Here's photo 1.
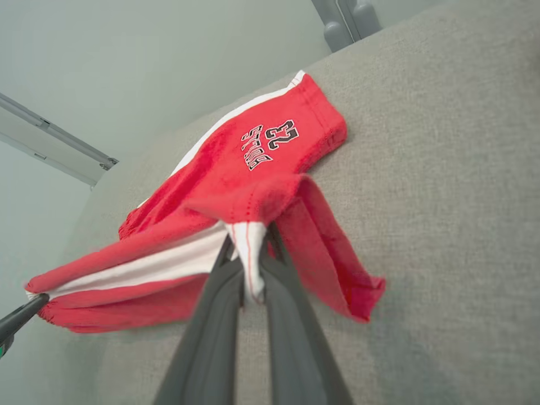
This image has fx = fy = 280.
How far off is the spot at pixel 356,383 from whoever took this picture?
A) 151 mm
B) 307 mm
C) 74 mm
A)
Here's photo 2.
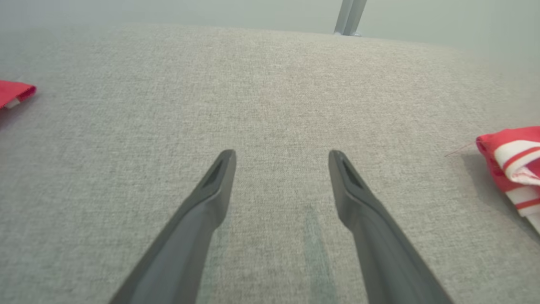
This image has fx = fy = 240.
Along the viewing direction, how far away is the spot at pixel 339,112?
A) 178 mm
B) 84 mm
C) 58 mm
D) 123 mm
A)
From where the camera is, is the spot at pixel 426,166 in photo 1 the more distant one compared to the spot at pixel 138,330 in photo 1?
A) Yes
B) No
B)
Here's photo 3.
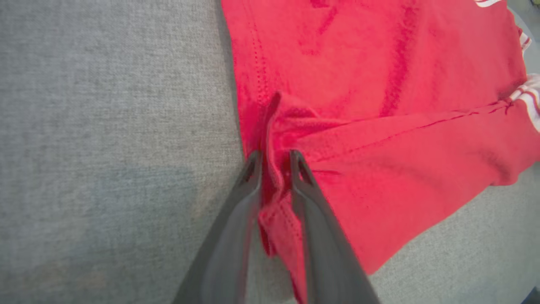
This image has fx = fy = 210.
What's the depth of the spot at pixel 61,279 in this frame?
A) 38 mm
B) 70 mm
B)
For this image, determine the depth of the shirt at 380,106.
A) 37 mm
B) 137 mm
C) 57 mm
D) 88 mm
B)
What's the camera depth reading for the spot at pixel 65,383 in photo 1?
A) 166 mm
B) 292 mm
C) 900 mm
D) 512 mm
B)
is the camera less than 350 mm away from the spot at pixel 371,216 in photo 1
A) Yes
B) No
A)
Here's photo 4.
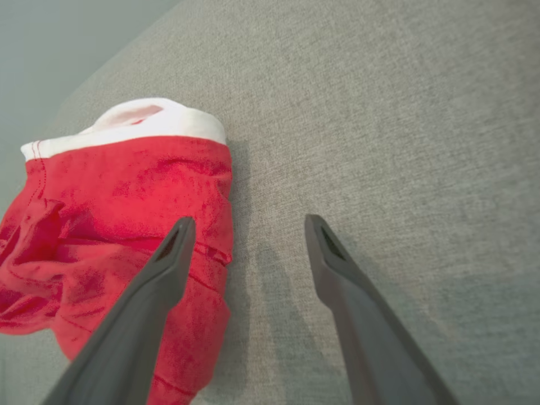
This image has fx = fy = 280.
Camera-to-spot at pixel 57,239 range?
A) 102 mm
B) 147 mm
B)
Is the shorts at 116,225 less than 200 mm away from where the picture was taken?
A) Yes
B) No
A)
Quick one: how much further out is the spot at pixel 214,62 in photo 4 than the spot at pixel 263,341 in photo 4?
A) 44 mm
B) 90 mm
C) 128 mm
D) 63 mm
D)
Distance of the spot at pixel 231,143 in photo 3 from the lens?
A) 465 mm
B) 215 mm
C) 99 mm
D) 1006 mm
C)
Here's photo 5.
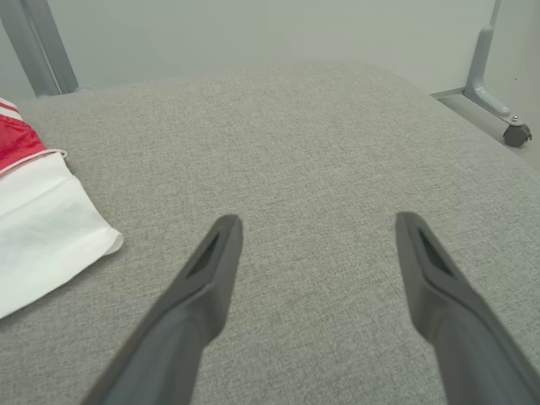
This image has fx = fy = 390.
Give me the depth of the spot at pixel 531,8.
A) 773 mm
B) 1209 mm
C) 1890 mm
C)
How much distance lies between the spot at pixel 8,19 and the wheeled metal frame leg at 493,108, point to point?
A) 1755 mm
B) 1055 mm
B)
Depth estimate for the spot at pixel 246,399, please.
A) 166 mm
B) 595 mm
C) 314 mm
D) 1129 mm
A)
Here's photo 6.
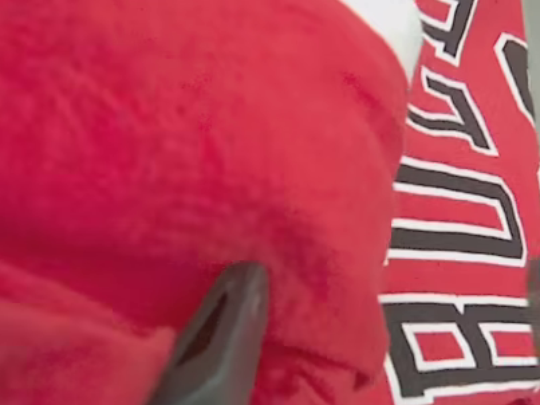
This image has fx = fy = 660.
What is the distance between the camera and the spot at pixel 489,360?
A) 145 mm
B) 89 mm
A)
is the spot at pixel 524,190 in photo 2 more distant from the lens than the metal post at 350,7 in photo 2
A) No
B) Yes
A)
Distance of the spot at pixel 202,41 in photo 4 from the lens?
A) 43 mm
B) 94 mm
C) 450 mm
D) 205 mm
D)
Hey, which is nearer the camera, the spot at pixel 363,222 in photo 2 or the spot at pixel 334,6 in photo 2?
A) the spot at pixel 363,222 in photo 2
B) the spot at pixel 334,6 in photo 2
A)
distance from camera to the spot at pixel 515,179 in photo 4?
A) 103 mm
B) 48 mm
A)
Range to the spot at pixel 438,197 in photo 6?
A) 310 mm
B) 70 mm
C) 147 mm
C)
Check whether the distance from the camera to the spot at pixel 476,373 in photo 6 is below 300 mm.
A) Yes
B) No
A)
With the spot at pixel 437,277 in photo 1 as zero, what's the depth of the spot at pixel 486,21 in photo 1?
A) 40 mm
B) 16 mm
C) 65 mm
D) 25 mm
C)
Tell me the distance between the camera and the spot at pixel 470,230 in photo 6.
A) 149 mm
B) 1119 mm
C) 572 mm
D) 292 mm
A)
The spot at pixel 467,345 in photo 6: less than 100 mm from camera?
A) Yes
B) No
B)
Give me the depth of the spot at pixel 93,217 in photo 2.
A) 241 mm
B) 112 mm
B)
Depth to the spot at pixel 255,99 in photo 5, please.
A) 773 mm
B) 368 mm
B)
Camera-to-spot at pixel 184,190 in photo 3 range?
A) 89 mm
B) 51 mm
A)
